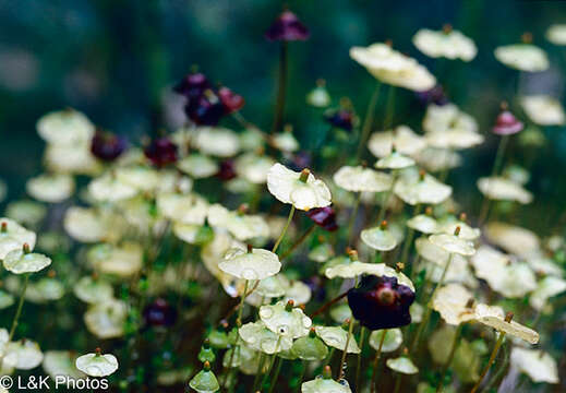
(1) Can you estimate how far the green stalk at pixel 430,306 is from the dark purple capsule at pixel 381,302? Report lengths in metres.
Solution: 0.021 meters
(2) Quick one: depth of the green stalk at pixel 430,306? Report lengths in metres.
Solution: 0.142 meters
